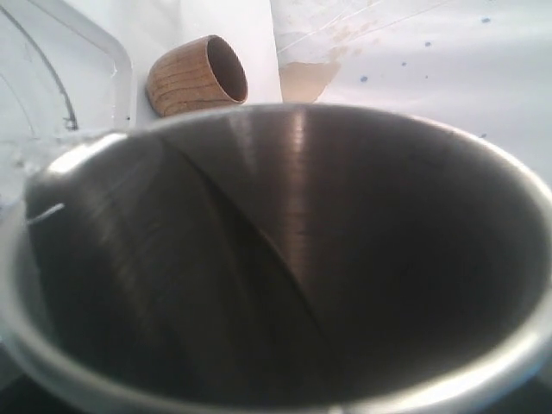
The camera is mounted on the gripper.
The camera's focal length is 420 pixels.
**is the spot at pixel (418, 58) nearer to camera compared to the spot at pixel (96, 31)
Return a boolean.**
false

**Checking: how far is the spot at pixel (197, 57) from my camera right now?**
approximately 41.1 centimetres

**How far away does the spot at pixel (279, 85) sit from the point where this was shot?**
approximately 84.8 centimetres

